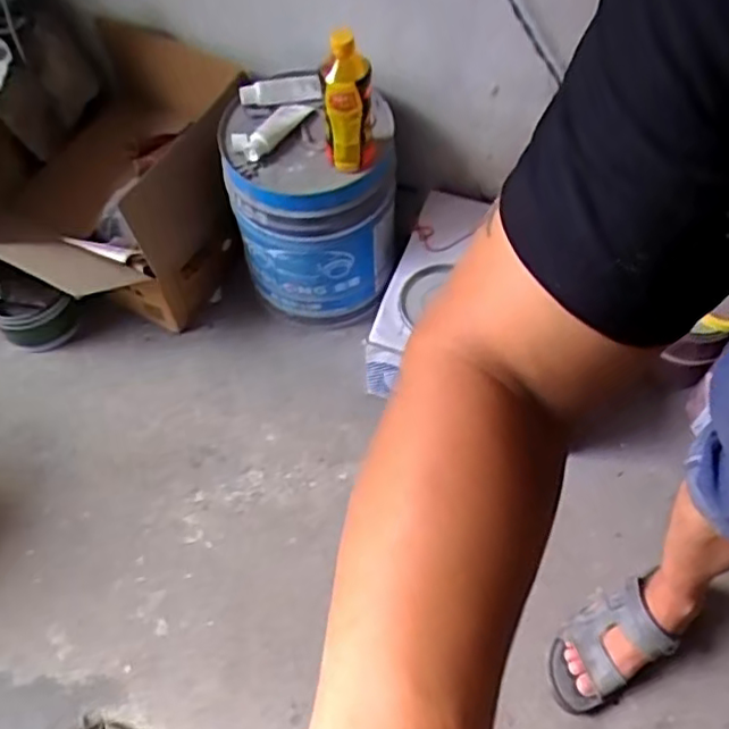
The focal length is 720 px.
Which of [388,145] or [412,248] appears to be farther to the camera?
[412,248]

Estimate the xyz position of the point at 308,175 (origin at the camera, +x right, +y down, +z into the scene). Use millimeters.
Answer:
(-79, -266, 1011)

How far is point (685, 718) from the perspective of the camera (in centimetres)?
96.0

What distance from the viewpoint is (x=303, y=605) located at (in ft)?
3.440

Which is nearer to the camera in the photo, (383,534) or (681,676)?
(383,534)

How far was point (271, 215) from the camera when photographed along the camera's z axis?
3.355 feet

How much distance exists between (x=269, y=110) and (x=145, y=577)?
0.720 meters

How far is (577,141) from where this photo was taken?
26.9cm

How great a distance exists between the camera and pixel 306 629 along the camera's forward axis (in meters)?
1.028

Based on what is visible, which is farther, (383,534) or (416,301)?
(416,301)

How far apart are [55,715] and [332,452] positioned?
54.1 cm

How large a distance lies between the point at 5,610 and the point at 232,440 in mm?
411

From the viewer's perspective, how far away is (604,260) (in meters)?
0.271

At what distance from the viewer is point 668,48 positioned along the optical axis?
0.234 meters

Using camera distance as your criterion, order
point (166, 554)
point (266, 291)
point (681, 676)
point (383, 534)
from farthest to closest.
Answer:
point (266, 291)
point (166, 554)
point (681, 676)
point (383, 534)

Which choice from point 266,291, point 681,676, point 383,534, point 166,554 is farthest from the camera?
point 266,291

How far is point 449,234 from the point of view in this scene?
46.92 inches

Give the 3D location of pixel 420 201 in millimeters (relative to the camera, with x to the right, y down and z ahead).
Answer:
(99, -288, 1270)

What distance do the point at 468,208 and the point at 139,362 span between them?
639mm

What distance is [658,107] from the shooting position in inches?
9.71

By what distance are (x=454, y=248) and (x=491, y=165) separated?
6.42 inches

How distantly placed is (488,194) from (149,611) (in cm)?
88.9

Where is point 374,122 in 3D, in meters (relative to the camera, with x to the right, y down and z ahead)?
(0.014, -0.342, 1.014)
